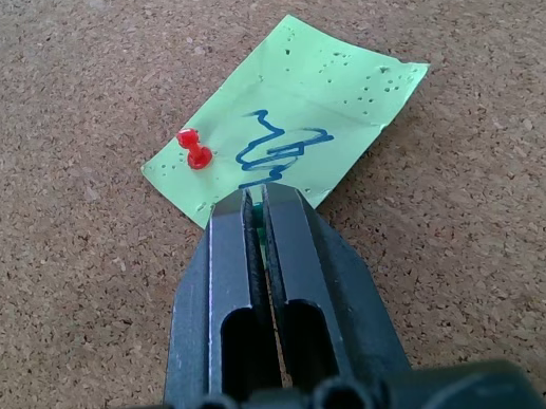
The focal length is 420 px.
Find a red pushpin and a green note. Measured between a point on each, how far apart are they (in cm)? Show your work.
Red pushpin: at (193, 151), depth: about 12.8 cm
Green note: at (294, 133), depth: about 12.1 cm
Gap across the image: about 3.0 cm
Depth gap = 12.8 - 12.1 = 0.7 cm
Straight-line distance = sqrt(gap across the image^2 + depth gap^2) = sqrt(3.0^2 + 0.7^2) = 3.1 cm
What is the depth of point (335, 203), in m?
0.12
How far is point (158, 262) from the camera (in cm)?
12.5
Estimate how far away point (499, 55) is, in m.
0.14
